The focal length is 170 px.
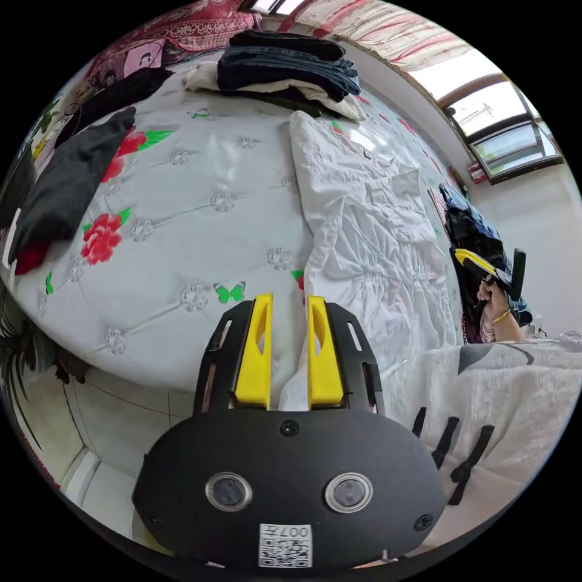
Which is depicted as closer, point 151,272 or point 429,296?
point 151,272

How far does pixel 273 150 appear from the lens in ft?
0.839

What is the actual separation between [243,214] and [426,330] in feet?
1.640

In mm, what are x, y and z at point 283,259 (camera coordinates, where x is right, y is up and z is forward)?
(-16, 53, 241)

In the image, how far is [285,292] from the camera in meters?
0.237

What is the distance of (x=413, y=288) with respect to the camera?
33.3 centimetres

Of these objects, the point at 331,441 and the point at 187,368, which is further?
the point at 187,368

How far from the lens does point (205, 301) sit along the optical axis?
191 mm

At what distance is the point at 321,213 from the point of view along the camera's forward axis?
254 millimetres

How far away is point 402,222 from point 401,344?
0.285m

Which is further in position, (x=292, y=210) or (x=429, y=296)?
(x=429, y=296)

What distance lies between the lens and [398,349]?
1.034 ft

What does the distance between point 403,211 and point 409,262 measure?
0.144m

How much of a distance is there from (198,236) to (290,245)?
0.433ft

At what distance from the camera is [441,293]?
42.0 centimetres

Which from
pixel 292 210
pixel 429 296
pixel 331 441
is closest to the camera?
pixel 331 441

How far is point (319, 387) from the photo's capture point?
0.213 ft

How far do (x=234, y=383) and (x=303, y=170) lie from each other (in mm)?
318

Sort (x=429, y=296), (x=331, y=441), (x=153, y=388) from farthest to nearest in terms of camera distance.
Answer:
(x=429, y=296) > (x=153, y=388) > (x=331, y=441)

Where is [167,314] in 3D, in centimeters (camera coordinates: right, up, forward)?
(-15.2, -2.1, 17.0)

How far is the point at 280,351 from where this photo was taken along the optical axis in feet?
0.724

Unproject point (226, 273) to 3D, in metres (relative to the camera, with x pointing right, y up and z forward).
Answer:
(-0.088, 0.029, 0.208)

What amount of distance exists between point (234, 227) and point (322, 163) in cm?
20.5
